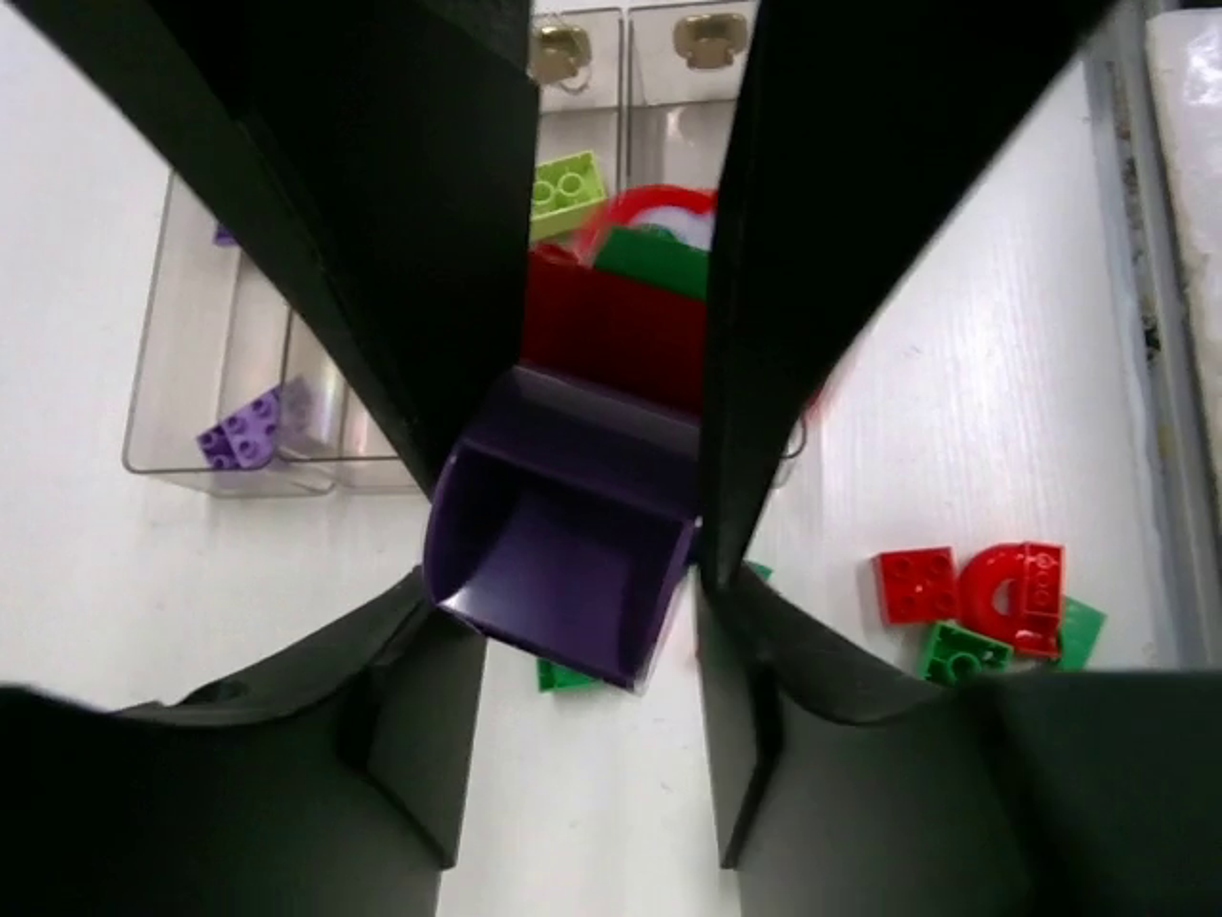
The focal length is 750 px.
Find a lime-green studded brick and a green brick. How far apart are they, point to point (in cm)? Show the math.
Lime-green studded brick: at (569, 190), depth ≈ 39.6 cm
Green brick: at (957, 654), depth ≈ 31.6 cm
Offset across the image ≈ 28.3 cm
Depth offset = 39.6 − 31.6 = 8.0 cm
Straight-line distance = √(offset across the image² + depth offset²) = √(28.3² + 8.0²) = 29.4 cm
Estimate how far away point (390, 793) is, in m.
0.091
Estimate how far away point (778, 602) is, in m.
0.107
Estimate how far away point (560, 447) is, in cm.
9.5
